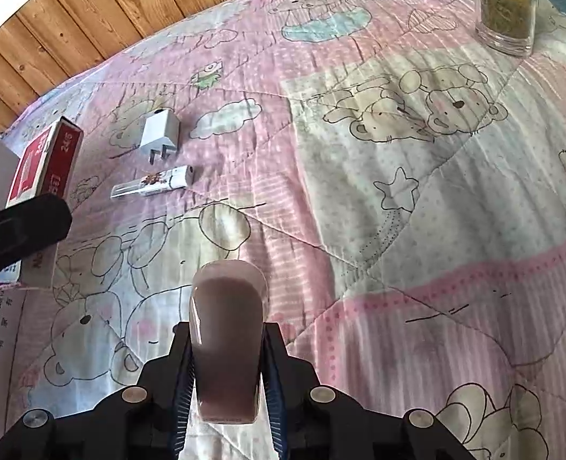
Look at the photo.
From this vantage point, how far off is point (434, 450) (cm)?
5.9 cm.
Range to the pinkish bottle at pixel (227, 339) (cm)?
Roughly 9.8 cm.
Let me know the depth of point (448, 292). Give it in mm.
Its depth is about 155 mm.
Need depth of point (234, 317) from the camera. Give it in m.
The depth is 0.098 m.
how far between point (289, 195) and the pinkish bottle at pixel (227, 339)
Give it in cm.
About 13.3 cm apart.
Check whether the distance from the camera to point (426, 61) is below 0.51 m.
yes
